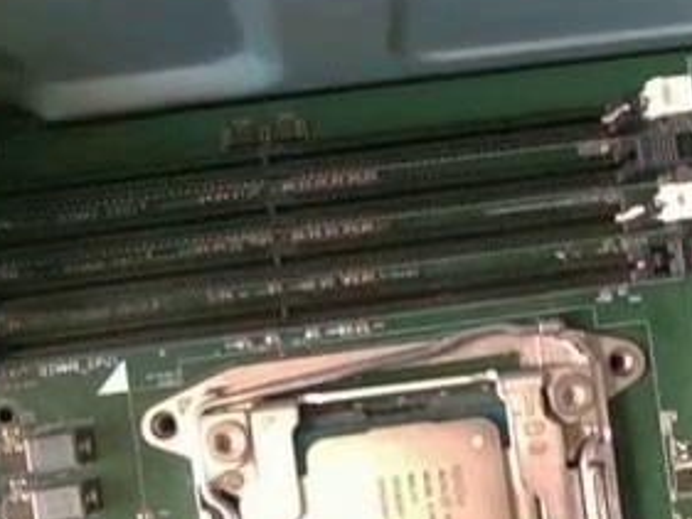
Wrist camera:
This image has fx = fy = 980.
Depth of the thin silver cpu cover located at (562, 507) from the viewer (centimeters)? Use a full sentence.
The distance from the camera to the thin silver cpu cover located at (562, 507) is 18.7 centimeters.
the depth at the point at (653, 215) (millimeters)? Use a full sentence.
From where the picture was taken, the point at (653, 215) is about 186 millimeters away.
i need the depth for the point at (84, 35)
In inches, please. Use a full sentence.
The depth of the point at (84, 35) is 7.0 inches.
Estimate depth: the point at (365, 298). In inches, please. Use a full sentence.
The distance between the lens and the point at (365, 298) is 7.7 inches.
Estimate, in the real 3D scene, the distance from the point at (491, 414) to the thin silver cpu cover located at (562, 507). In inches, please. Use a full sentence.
In the real scene, the point at (491, 414) and the thin silver cpu cover located at (562, 507) are separated by 0.9 inches, point to point.
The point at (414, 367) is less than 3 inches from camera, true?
No
